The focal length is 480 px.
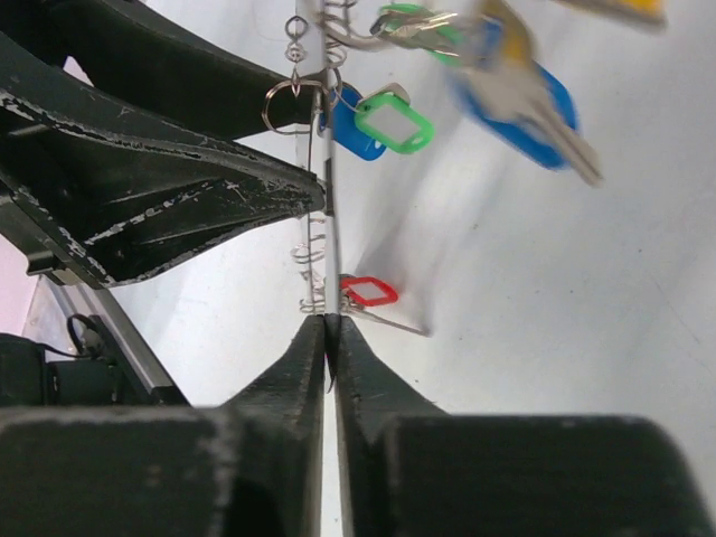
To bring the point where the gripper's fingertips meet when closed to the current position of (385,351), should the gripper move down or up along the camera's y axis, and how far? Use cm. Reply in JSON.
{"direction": "down", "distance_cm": 3.1}

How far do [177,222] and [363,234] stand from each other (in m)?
0.156

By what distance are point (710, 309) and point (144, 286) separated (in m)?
0.458

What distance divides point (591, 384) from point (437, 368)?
7.6 centimetres

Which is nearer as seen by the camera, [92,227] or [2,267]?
[92,227]

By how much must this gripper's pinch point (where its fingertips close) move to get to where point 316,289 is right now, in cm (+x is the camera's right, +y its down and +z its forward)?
(-2.0, -0.4, 17.6)

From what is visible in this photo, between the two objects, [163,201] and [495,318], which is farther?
[495,318]

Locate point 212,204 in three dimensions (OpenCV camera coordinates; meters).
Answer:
(-0.050, -0.022, 0.161)

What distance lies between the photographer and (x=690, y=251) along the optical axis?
198 mm

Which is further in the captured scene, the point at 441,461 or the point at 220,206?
the point at 220,206

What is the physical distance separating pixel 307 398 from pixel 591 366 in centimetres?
17.4

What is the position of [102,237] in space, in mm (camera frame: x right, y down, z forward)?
(-84, -10, 153)

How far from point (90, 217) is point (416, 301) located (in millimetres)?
176

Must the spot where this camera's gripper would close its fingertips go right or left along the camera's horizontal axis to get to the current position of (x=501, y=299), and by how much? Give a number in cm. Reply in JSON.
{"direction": "right", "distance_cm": 8.0}

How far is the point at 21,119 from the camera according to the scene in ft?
0.406

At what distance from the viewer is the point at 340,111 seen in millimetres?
201

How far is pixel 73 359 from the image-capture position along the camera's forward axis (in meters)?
0.446

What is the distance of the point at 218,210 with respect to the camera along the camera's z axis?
164 mm

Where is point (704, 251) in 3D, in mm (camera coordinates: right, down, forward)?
(136, -7, 195)

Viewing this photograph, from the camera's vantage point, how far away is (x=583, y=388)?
8.52 inches

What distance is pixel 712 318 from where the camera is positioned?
0.191 meters

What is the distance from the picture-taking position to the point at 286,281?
0.346m

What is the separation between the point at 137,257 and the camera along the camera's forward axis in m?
0.169

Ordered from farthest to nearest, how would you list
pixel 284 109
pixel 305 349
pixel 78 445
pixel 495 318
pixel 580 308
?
pixel 495 318
pixel 580 308
pixel 284 109
pixel 305 349
pixel 78 445

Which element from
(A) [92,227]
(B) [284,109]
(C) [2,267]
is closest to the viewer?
(A) [92,227]

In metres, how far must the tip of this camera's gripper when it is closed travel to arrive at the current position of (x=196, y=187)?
0.063

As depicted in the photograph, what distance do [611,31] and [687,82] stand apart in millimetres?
43
